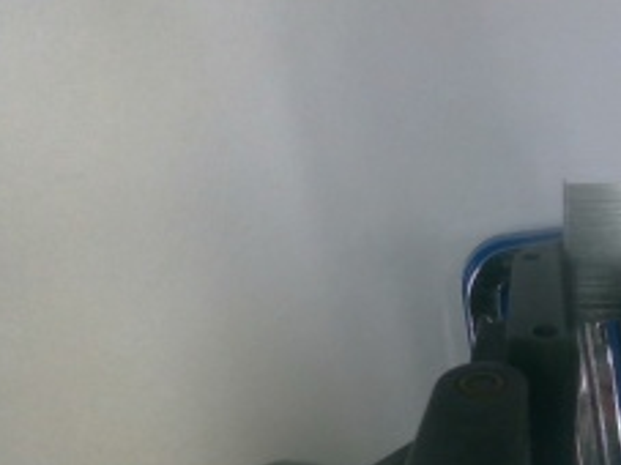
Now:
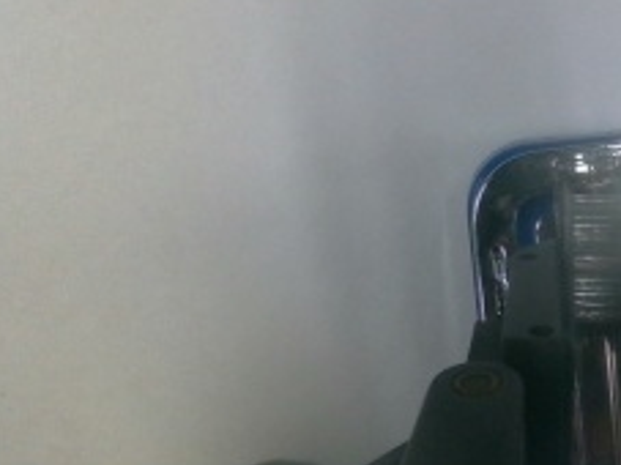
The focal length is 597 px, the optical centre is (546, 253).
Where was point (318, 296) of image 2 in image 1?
[347, 360]
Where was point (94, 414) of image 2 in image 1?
[168, 463]
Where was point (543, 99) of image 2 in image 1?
[514, 202]
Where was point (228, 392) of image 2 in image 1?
[277, 439]
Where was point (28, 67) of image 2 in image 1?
[114, 192]
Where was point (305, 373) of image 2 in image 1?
[338, 421]
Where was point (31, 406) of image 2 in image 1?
[117, 459]
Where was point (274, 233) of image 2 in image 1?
[311, 312]
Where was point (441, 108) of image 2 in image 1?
[437, 211]
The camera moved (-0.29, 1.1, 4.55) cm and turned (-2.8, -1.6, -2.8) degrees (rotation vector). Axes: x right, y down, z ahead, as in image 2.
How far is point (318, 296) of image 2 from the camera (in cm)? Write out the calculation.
Same point in image 1: (347, 360)
Lens distortion: small
Corrected for the turn = (347, 360) rotated by (2.8, 1.6, 2.8) degrees = (363, 320)
Parallax in x = 363 - 318 = 45 px
Pixels from centre = 363 - 546 = -183 px
Depth = (focal length × move right - pixels from centre × move ahead) / parallax = (597 × (-0.29) - (-183) × 4.55) / 45 = (-173.13 - (-832.65)) / 45 = 659.52 / 45 = 14.7 cm
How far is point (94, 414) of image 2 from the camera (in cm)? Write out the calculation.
Same point in image 1: (168, 463)
Lens distortion: small
Corrected for the turn = (168, 463) rotated by (2.8, 1.6, 2.8) degrees = (188, 410)
Parallax in x = 188 - 94 = 94 px
Pixels from centre = 188 - 546 = -358 px
Depth = (focal length × move right - pixels from centre × move ahead) / parallax = (597 × (-0.29) - (-358) × 4.55) / 94 = (-173.13 - (-1628.9)) / 94 = 1455.77 / 94 = 15.5 cm
